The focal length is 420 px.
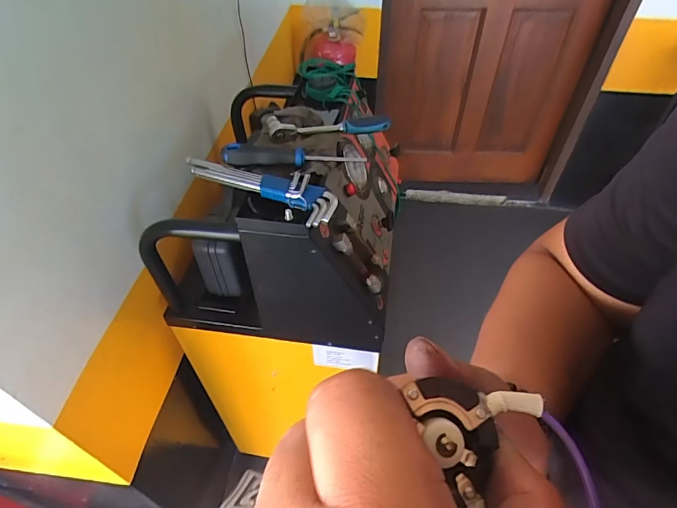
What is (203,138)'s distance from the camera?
842mm

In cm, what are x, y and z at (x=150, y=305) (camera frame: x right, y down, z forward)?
(-30.2, 8.2, 66.9)

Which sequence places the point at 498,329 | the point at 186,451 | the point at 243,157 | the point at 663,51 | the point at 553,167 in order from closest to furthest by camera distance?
the point at 498,329 < the point at 243,157 < the point at 186,451 < the point at 663,51 < the point at 553,167

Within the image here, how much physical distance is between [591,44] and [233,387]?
5.663 ft

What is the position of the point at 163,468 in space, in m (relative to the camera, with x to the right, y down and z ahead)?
(-0.457, 0.557, 1.086)

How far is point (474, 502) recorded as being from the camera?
12.8cm

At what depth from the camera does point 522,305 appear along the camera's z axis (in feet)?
1.129

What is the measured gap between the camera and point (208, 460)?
3.746 feet

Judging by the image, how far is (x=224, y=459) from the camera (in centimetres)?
116.3

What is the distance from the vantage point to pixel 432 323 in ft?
6.892

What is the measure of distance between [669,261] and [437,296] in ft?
6.331

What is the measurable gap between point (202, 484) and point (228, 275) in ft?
2.503

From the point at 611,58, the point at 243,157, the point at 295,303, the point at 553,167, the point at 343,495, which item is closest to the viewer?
the point at 343,495

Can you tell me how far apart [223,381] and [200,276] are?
347mm

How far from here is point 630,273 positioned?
0.295 metres

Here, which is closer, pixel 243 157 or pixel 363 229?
pixel 243 157

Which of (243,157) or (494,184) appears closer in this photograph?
(243,157)

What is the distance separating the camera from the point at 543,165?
6.178ft

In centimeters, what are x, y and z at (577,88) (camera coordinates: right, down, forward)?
(95.1, -66.0, 166.5)

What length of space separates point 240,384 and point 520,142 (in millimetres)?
1583

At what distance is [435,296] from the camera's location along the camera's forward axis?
84.52 inches

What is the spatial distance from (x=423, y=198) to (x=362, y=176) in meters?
1.372
